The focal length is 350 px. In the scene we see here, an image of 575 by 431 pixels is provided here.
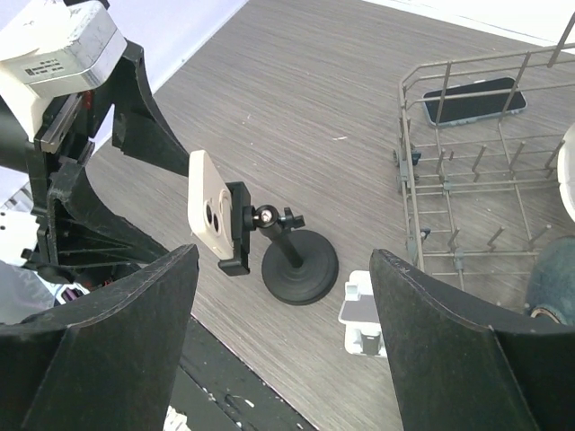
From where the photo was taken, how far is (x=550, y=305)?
0.285 m

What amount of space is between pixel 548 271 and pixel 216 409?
40.7cm

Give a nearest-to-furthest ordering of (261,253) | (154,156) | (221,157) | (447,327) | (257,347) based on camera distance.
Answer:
(447,327), (154,156), (257,347), (261,253), (221,157)

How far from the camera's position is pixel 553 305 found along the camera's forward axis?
27.9 cm

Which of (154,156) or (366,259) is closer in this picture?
(154,156)

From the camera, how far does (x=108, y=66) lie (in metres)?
0.171

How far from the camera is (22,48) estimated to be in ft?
0.503

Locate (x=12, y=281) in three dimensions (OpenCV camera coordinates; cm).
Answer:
(-49.4, 11.8, 62.1)

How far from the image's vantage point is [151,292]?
102 millimetres

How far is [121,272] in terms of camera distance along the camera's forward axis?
1.857 ft

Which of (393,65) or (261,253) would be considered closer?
(261,253)

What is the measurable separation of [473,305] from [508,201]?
48.9 centimetres

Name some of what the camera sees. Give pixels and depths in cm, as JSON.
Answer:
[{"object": "black phone stand", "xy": [301, 265], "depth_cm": 49.9}, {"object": "cream phone", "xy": [211, 215], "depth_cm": 28.4}]

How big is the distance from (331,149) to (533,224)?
1.028 feet

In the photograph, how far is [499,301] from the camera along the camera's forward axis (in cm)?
44.0

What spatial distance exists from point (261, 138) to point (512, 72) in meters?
0.440

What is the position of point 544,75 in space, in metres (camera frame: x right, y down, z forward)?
(0.416, -0.227, 0.567)

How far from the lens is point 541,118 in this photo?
1.759 ft
